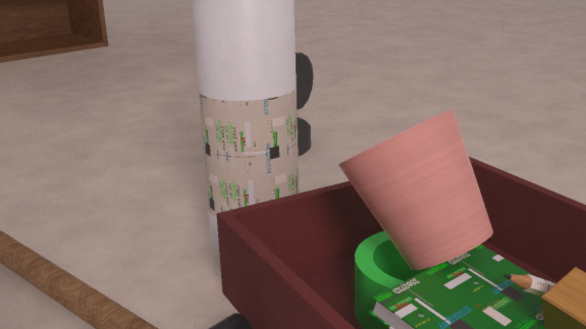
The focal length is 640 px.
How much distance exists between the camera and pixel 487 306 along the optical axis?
409 mm

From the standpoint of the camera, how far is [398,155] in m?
0.427

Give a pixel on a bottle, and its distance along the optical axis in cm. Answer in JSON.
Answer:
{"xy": [245, 70], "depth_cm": 53.1}

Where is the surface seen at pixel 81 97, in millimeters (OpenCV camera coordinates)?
(-391, -124, 1179)

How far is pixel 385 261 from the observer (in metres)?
0.529

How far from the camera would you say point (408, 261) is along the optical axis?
459 millimetres

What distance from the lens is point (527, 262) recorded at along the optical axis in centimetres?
57.5

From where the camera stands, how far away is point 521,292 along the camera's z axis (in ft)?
1.419

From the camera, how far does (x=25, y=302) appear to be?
1.782ft

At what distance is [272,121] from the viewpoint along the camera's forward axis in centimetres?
55.3

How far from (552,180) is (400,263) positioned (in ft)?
1.028

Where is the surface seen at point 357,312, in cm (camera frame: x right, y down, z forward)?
(5.0, 11.4, 50.0)

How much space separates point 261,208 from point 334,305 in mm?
98

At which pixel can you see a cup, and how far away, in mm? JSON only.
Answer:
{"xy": [423, 192], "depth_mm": 429}
